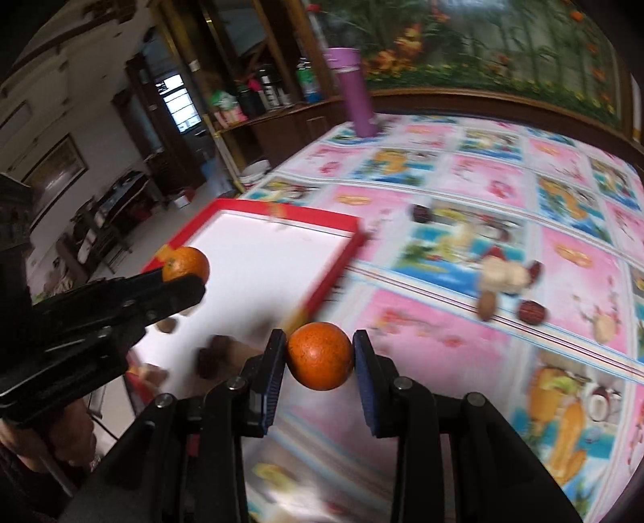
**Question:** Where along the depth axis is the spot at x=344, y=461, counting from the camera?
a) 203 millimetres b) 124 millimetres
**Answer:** b

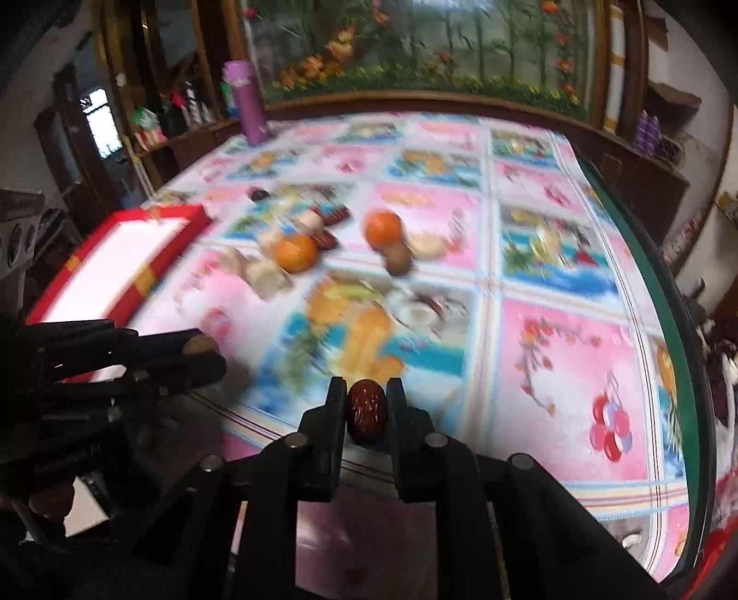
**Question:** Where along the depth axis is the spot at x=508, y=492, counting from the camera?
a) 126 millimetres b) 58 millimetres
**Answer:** b

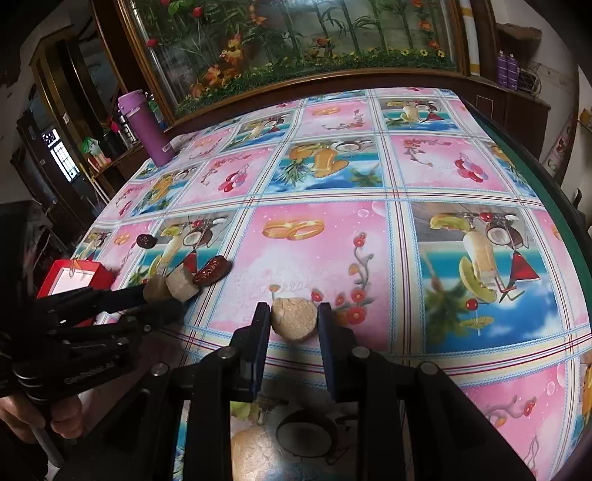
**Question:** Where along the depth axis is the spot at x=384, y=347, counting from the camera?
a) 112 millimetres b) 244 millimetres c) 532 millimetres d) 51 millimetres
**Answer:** a

